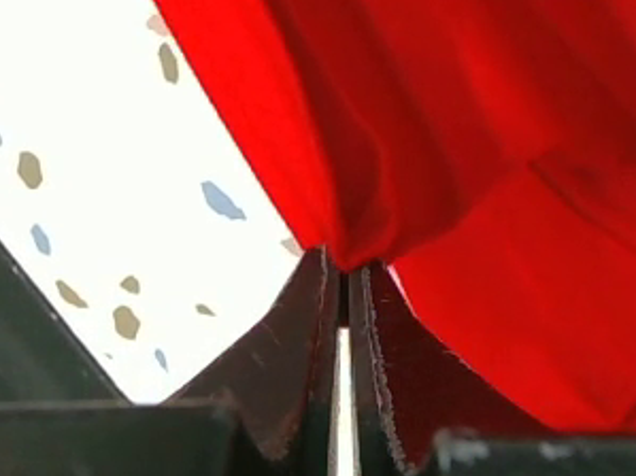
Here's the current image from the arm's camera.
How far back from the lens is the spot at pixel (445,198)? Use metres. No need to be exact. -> Estimated at 0.17 metres.
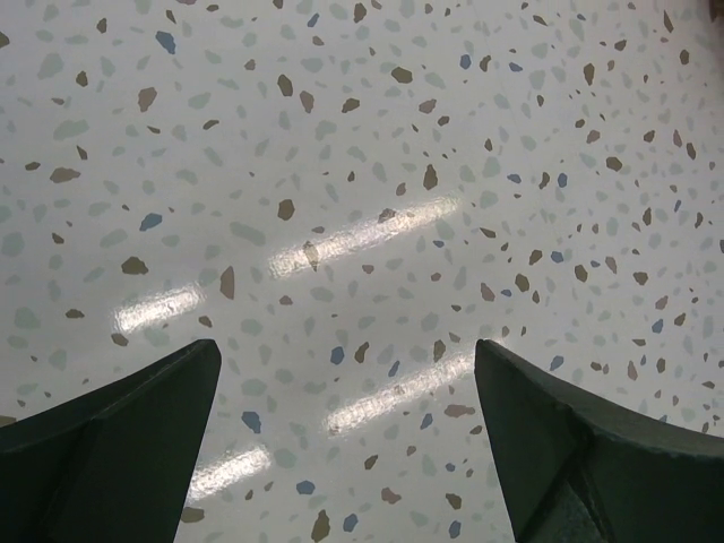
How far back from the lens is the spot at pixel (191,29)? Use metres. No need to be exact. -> Estimated at 0.38 metres.
